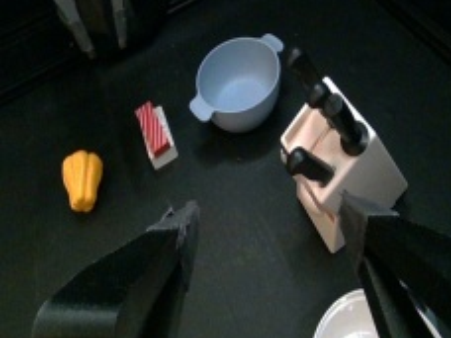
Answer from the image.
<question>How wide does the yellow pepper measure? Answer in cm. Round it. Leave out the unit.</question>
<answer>5</answer>
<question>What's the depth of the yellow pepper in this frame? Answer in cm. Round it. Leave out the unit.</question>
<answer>40</answer>
